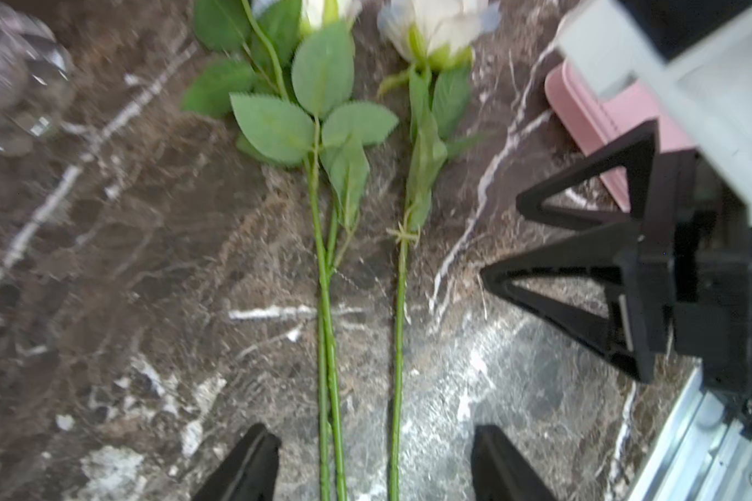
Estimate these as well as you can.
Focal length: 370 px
- My fingers vs the white-bluish rose at x=439, y=11: how far apart, left to right?
[1] 4 centimetres right [2] 4 centimetres left
- 1
- The white-bluish rose at x=439, y=11 is how far from the camera?
[1] 6 centimetres [2] 24 centimetres [3] 3 centimetres [4] 12 centimetres
- 2
- Please tell me if, in the camera image, the end effector must shift up or down to be aimed at the white-bluish rose at x=439, y=11.
[1] down [2] up
- 2
